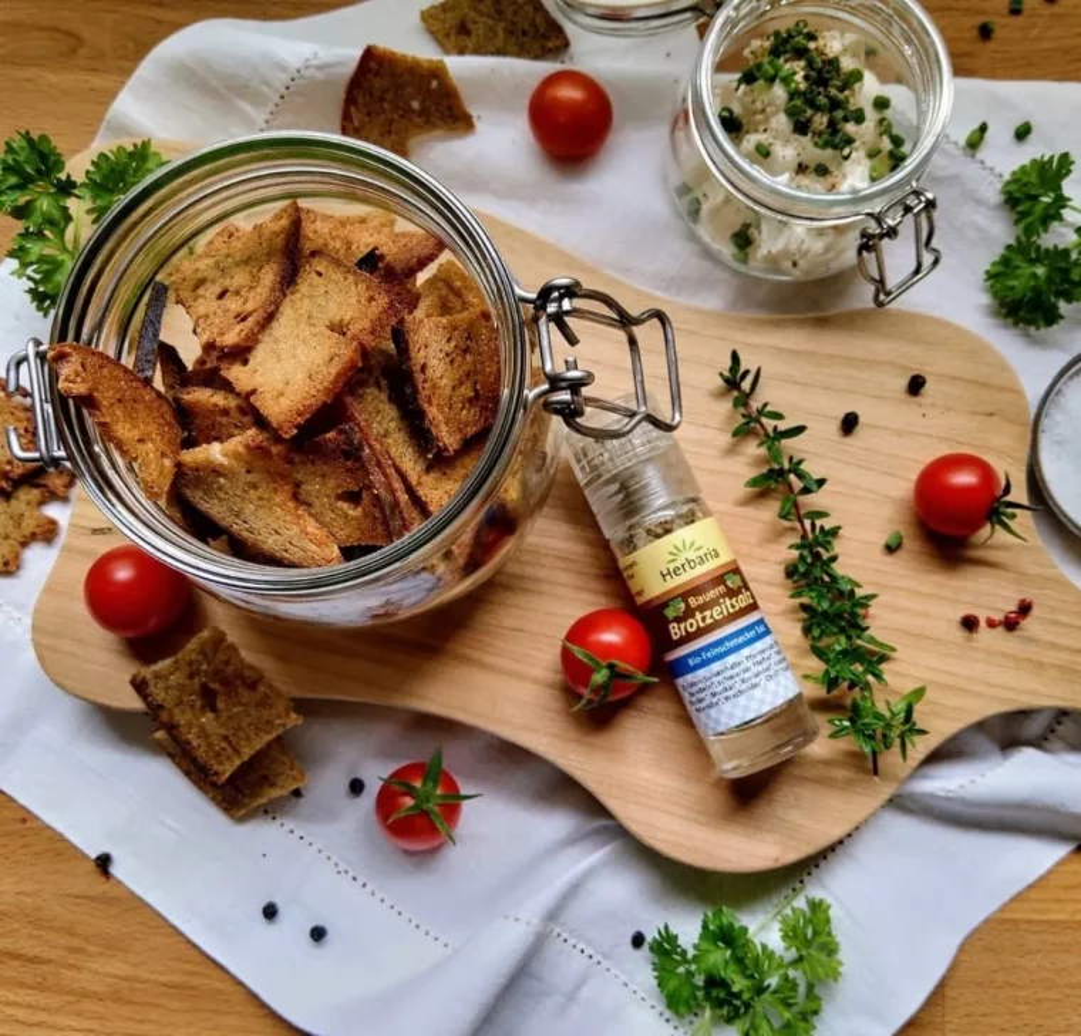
**Question:** Is distance camera to the spot at (x=393, y=688) smaller than 21 centimeters? Answer yes or no.
**Answer:** No.

**Question:** How much is the distance from the bread chip at pixel (x=313, y=342) to the fresh herb sprig at pixel (x=824, y=584)? Tell me briefly.
**Answer:** Close to 14.9 centimeters.

**Question:** Work out how far the spice grinder tube is from the camera's viewpoint. Tell me briefly.
**Answer:** That's 41.6 centimeters.

**Question:** Now find how far the metal wire clasp at pixel (x=579, y=380) is from the spice grinder tube at pixel (x=693, y=599). Tell me briefly.
**Answer:** Approximately 8.8 centimeters.

**Question:** what is distance of the metal wire clasp at pixel (x=579, y=380) to the camera
Tell me briefly.
**Answer:** It's 35.0 centimeters away.

**Question:** What's the range from the camera to the fresh herb sprig at pixel (x=824, y=584)? Tell me briefly.
**Answer:** 43.4 centimeters from the camera.

**Question:** Where along the depth axis is the bread chip at pixel (x=313, y=342), counting from the camera? Tell me briefly.
**Answer:** About 38.0 centimeters.

**Question:** Distance of the spot at (x=672, y=883) from the lens? Tell me briefly.
**Answer:** Around 45.6 centimeters.

